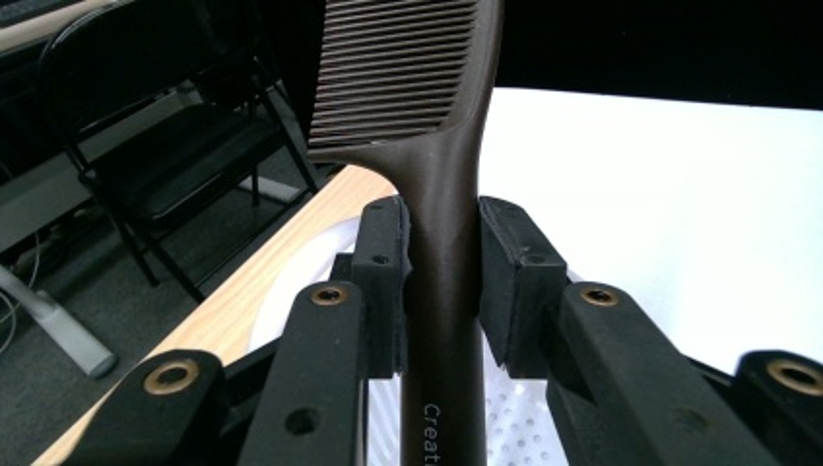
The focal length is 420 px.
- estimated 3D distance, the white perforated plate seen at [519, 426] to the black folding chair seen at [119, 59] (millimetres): 876
